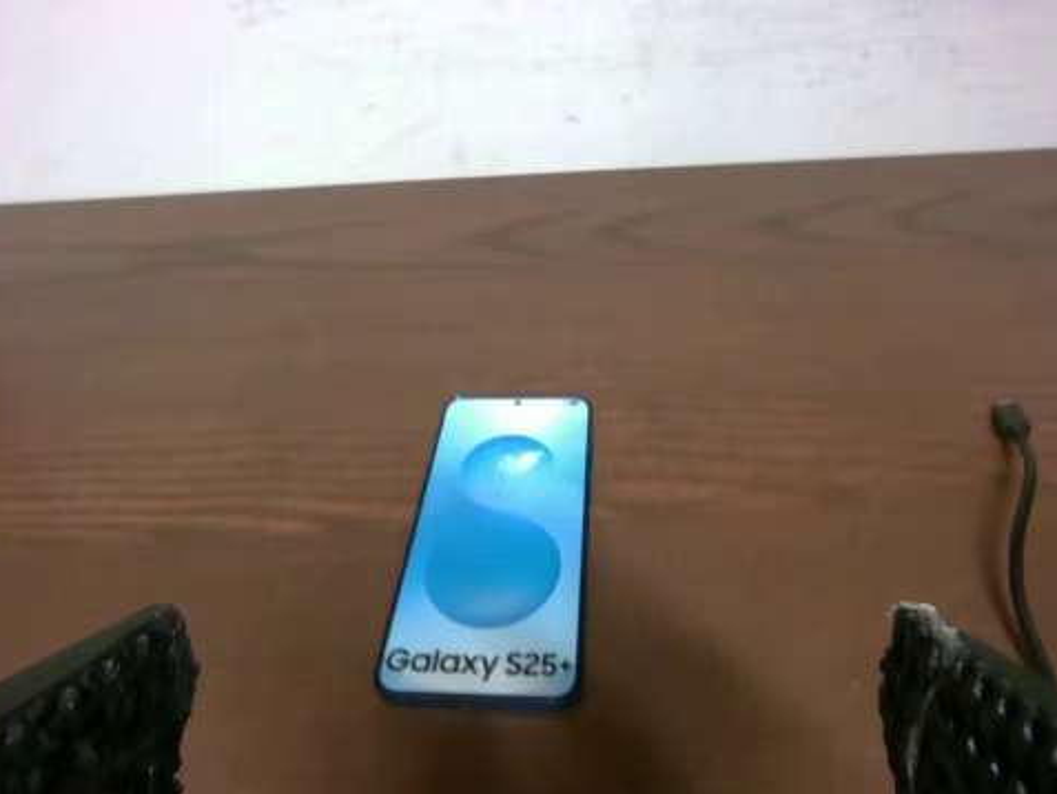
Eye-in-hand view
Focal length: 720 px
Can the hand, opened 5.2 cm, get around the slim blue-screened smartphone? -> no
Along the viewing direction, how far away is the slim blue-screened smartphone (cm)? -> ~27.0 cm
